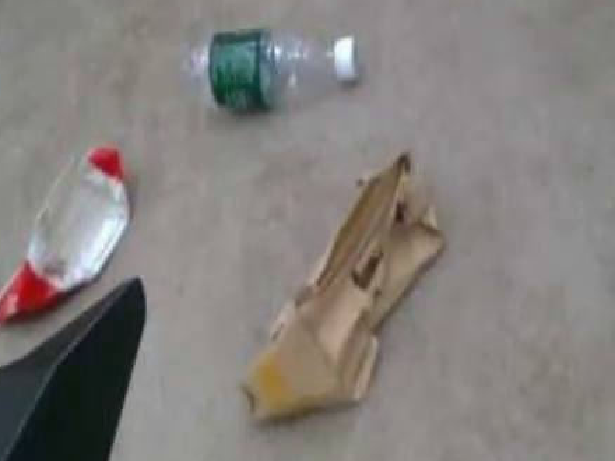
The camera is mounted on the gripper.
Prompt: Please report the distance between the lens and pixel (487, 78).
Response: approx. 0.612 metres

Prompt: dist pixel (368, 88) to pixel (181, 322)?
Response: approx. 0.240 metres

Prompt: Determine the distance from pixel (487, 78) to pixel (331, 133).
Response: approx. 0.150 metres

